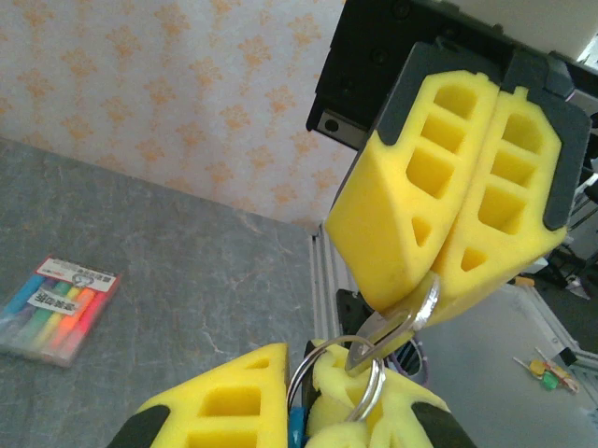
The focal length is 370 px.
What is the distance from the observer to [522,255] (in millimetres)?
80

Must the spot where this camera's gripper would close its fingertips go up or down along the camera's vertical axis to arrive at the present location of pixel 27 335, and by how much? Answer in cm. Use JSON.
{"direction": "down", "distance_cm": 8.2}

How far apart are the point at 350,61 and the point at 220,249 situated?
0.53 m

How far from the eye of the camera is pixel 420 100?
0.09 meters

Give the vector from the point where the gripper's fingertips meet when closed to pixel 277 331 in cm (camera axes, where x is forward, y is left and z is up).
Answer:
(44.0, 2.6, -12.1)

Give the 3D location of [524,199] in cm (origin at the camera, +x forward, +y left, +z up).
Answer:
(8.5, -5.4, 0.6)

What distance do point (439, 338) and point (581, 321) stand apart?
512 mm

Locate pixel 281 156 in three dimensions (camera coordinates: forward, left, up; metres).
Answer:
(0.743, 0.026, 0.139)

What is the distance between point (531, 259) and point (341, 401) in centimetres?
5.2

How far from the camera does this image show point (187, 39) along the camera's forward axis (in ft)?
2.05

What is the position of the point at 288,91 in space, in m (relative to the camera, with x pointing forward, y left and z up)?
(0.674, 0.011, 0.244)

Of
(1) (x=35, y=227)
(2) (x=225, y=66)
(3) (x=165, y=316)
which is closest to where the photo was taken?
(3) (x=165, y=316)

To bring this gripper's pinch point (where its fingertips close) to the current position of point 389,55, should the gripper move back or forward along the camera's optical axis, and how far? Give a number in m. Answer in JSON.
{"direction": "forward", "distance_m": 0.029}

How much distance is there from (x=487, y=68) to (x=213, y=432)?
11.1 centimetres

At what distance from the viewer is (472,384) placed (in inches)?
22.94

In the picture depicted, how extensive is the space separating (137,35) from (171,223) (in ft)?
1.07

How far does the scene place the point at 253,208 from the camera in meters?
0.81

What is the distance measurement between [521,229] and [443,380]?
572 millimetres

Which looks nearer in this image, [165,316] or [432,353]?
[165,316]

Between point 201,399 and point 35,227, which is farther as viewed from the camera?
point 35,227

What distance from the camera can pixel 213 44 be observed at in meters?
0.63

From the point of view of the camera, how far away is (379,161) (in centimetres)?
8.5

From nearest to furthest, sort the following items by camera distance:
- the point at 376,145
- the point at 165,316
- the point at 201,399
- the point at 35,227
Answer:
the point at 201,399
the point at 376,145
the point at 165,316
the point at 35,227

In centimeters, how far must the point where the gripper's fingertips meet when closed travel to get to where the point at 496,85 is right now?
8.9

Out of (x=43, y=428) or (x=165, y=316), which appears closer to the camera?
(x=43, y=428)

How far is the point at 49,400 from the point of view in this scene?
1.181ft

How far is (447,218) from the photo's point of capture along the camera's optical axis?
0.08 meters
